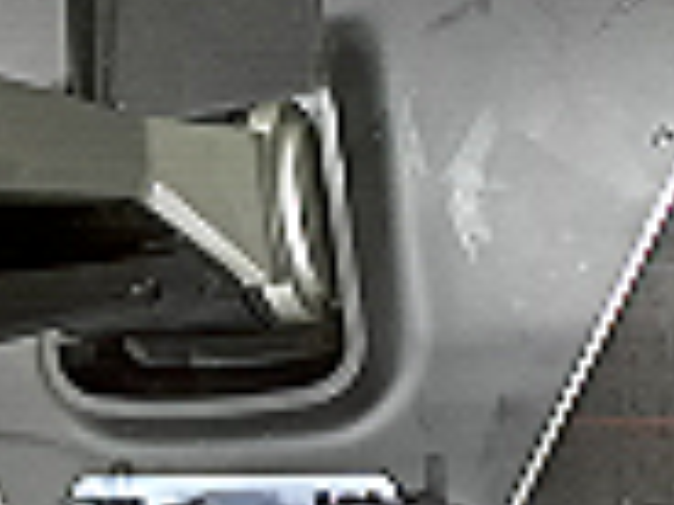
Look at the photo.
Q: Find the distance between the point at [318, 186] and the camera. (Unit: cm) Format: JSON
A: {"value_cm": 37.0}
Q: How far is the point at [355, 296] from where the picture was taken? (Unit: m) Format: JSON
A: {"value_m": 0.376}
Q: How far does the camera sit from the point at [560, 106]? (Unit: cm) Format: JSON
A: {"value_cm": 36.8}
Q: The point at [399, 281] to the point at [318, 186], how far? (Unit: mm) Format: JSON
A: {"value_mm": 76}
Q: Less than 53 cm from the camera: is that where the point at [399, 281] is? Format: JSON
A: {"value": true}
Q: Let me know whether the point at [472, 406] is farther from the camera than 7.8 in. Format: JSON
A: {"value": true}
